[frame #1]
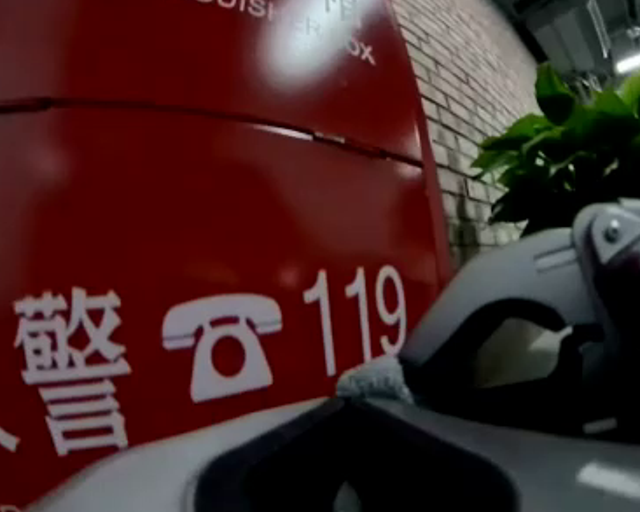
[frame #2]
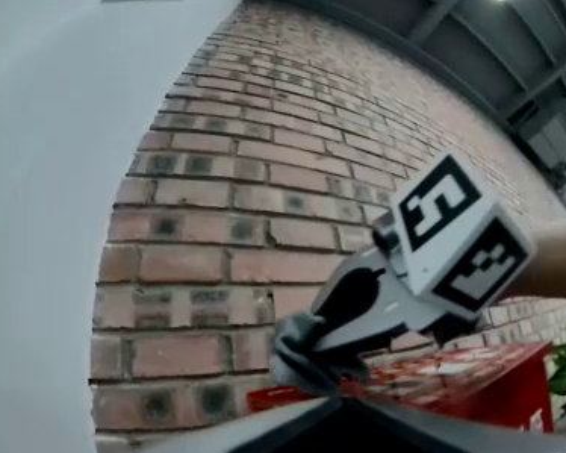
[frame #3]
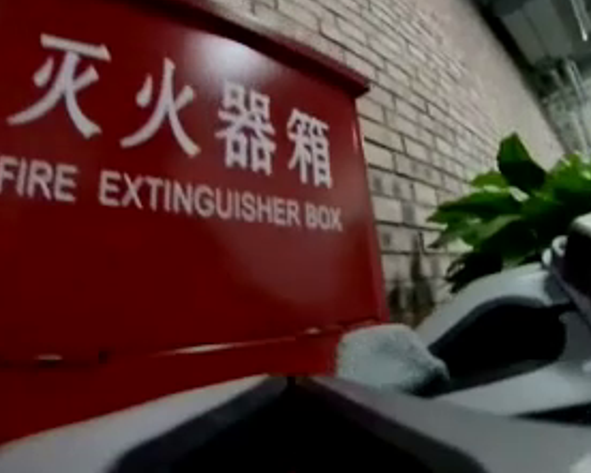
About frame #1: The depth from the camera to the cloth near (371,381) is 10.4 cm.
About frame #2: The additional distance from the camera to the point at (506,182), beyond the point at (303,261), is 60.1 cm.
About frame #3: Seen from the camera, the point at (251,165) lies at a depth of 21.7 cm.
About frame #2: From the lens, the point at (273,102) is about 56.6 cm away.
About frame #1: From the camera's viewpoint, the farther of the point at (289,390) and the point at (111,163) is the point at (289,390).
